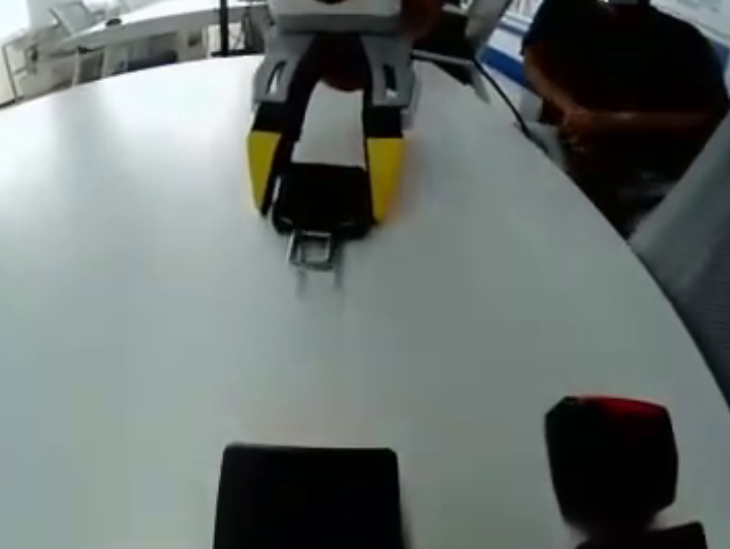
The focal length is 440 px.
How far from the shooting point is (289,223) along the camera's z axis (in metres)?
0.225

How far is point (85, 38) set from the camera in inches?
52.76

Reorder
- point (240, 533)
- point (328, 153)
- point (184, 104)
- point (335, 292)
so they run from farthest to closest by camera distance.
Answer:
point (184, 104) → point (328, 153) → point (335, 292) → point (240, 533)

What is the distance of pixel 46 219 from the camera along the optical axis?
242 mm

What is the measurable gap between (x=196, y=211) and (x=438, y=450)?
192mm

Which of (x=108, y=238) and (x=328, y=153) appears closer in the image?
(x=108, y=238)

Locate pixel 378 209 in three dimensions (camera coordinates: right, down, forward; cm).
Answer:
(0.8, -3.6, 23.9)

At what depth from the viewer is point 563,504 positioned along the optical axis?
0.427ft

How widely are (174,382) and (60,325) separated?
0.076 m

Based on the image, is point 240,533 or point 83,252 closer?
point 240,533

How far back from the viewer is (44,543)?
0.098 metres

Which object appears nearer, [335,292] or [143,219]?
[335,292]

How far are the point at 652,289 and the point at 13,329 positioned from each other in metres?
0.380

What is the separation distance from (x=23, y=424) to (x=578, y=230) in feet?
1.120

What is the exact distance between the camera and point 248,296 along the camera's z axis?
0.197 meters

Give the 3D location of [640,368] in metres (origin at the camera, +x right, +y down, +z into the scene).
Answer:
(0.147, 0.038, 0.194)

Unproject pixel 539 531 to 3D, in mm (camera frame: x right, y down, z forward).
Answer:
(66, 85, 127)

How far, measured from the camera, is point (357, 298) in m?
0.202

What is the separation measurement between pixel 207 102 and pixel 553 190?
0.333 meters

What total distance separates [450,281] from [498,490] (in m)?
0.108

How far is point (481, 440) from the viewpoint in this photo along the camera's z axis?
0.153 meters

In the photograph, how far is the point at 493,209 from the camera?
0.283 meters

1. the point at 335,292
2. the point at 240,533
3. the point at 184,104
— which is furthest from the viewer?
the point at 184,104
